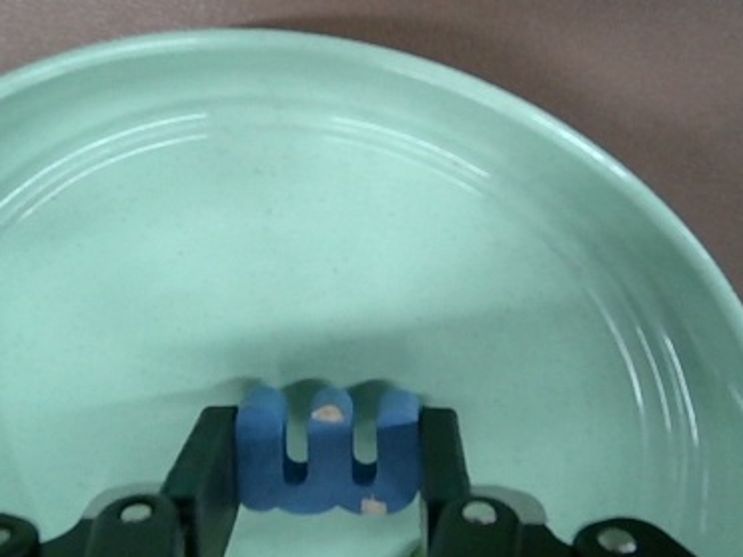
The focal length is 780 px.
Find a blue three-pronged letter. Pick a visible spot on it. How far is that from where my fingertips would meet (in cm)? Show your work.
Where the fingertips would meet: at (326, 480), depth ≈ 16.4 cm
Blue three-pronged letter: at (325, 449), depth ≈ 15.1 cm
Ahead = object depth − fingertip depth = 15.1 − 16.4 = -1.3 cm
Right of the fingertips ≈ 0.1 cm
Down from the fingertips ≈ -1.1 cm
Total distance = √(ahead² + right² + down²) = √((-1.3)² + 0.1² + (-1.1)²) = 1.7 cm
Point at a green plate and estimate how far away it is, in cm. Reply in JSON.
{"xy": [29, 219], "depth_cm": 15.4}
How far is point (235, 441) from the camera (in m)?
0.152
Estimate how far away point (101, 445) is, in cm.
17.2
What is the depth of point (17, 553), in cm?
10.6
